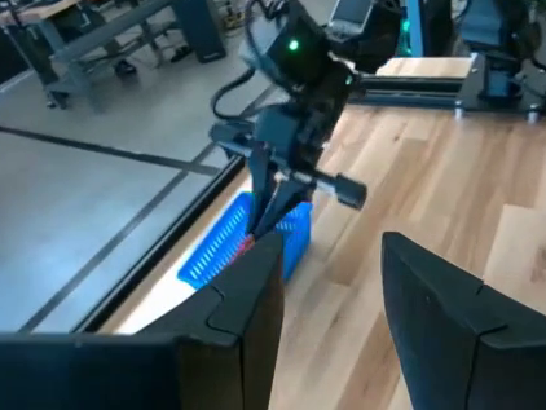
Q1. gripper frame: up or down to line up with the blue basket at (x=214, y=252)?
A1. down

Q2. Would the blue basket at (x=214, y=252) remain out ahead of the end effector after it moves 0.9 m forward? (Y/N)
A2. N

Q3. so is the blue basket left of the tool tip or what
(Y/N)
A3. Y

